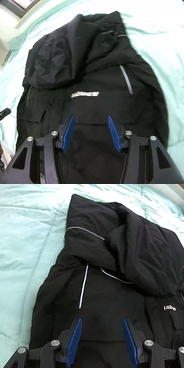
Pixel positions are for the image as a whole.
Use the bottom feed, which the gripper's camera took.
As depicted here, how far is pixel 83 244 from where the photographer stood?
23.5 cm

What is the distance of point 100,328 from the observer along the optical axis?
0.20 metres

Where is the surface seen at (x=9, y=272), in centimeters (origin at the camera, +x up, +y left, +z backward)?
(1.2, 17.7, -20.4)

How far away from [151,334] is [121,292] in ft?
0.42

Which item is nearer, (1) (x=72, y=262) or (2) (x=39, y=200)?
(1) (x=72, y=262)

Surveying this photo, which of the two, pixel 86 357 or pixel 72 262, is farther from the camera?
pixel 72 262

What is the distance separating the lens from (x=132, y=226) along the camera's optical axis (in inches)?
10.23

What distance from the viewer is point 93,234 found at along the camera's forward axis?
0.26 metres

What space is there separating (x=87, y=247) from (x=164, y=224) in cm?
53.1

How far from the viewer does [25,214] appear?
27.1 centimetres

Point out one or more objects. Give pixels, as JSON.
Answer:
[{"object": "mint green blanket", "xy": [0, 245]}]

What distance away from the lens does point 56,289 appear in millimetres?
206

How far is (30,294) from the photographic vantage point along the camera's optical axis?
202 millimetres

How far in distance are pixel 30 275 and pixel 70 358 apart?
0.651ft

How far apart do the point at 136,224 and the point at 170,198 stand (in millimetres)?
767

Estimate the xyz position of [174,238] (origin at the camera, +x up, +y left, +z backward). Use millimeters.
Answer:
(135, -269, -305)

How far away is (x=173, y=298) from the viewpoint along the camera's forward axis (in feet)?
0.98

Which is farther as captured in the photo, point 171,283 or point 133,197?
point 133,197
